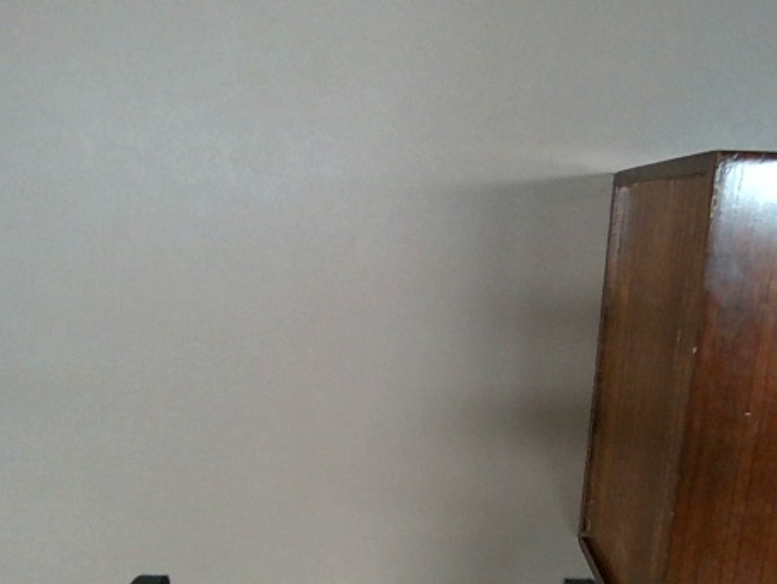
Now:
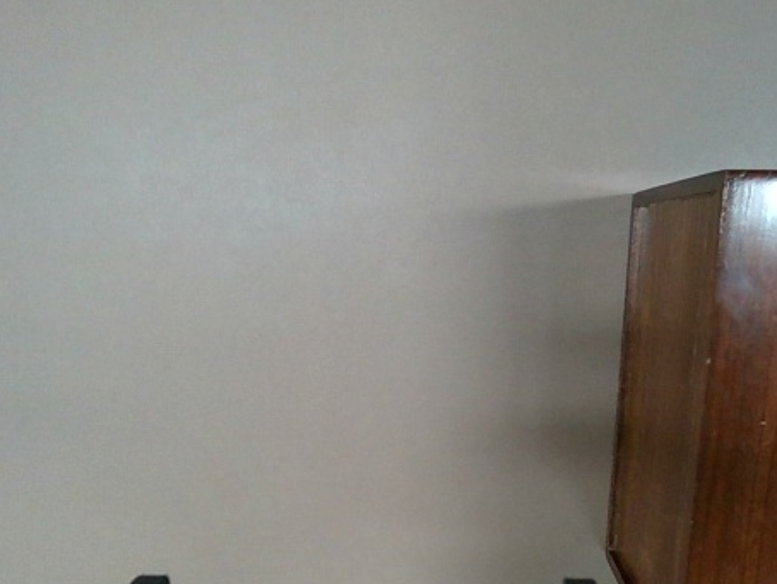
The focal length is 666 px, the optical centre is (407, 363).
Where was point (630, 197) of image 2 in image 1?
[611, 177]
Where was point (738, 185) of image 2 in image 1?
[731, 167]
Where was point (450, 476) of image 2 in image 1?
[422, 462]
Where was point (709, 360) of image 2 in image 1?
[695, 349]
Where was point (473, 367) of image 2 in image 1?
[447, 349]
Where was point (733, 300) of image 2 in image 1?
[721, 287]
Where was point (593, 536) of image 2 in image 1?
[565, 523]
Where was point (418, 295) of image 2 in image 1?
[391, 274]
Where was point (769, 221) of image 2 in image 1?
[761, 206]
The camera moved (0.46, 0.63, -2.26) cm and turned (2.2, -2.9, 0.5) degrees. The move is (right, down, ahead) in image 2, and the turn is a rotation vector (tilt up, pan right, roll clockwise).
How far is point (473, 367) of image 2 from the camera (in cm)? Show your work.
Same point in image 1: (447, 349)
Lens distortion: small
With the camera's turn undone = (447, 349) rotated by (-2.2, 2.9, -0.5) degrees = (481, 374)
Disparity in x = 481 − 473 = 8 px, too small to triangulate
Depth by eye ≈ 62.9 cm
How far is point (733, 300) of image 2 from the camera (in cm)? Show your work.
Same point in image 1: (721, 287)
Lens distortion: small
With the camera's turn undone = (721, 287) rotated by (-2.2, 2.9, -0.5) degrees = (761, 308)
Disparity in x = 761 − 733 = 28 px
Pixels from centre = 761 − 407 = 354 px
Depth = (focal length × move right − pixels from centre × move ahead) / disparity = (666 × 0.46 − 354 × (-2.26)) / 28 = (306.36 − (-800.04)) / 28 = 1106.4 / 28 = 39.5 cm
